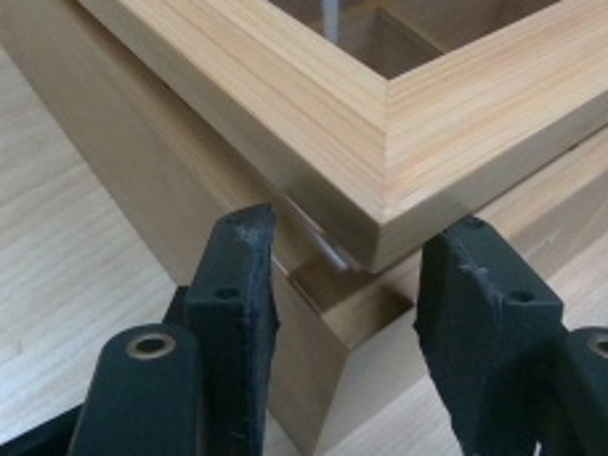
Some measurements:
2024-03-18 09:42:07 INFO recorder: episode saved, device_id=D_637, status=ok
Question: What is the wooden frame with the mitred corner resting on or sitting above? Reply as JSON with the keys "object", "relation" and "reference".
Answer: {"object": "wooden frame", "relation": "on top of", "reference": "wooden box"}

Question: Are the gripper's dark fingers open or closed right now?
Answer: Open

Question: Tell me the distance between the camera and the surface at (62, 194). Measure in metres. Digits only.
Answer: 0.210

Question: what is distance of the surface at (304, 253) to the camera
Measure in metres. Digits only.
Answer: 0.099

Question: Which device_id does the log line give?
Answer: D_637

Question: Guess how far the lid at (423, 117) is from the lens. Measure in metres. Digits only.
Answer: 0.091

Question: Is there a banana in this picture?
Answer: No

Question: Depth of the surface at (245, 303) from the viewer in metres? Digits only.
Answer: 0.073

